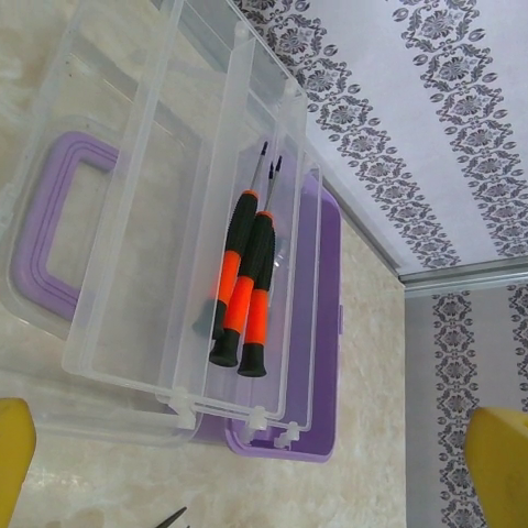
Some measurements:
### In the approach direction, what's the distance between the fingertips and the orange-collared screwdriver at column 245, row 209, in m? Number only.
0.174

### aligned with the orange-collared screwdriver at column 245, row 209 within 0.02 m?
Yes.

